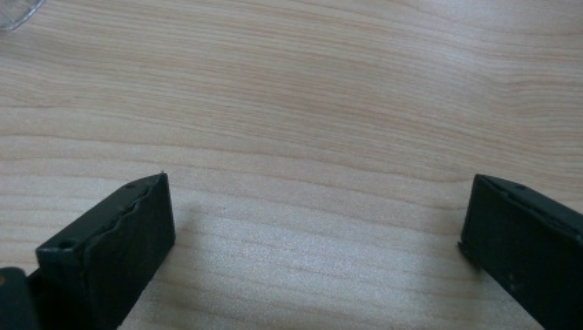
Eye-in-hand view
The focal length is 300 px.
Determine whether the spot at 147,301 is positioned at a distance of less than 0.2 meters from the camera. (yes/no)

yes

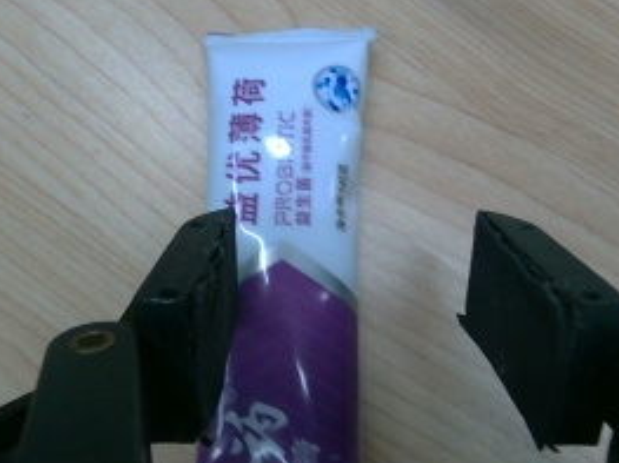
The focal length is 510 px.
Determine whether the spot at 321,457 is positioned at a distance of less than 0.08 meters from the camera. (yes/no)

no

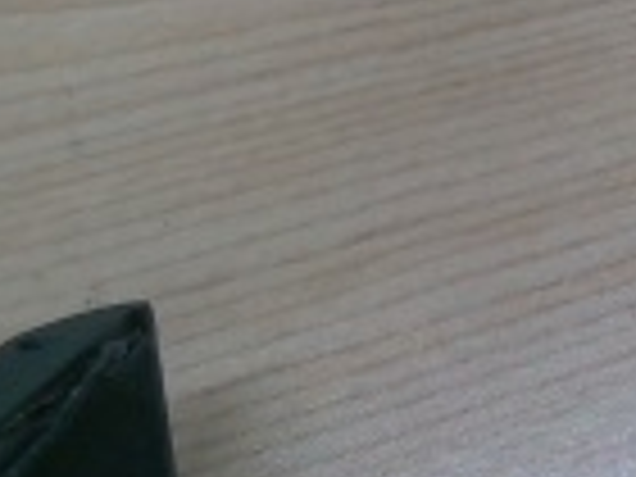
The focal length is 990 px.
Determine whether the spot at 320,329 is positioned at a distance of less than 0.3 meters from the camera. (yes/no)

yes

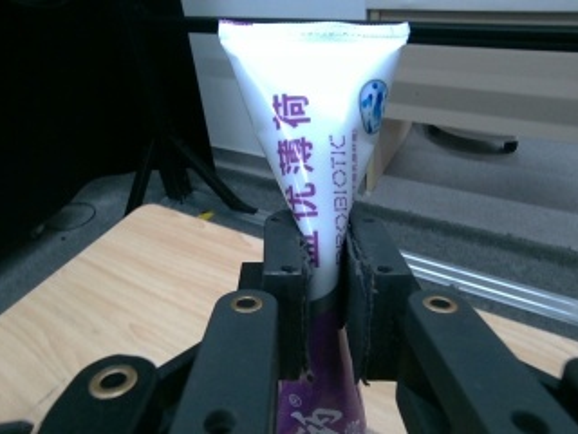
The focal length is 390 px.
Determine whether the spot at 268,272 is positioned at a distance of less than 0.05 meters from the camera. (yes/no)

no

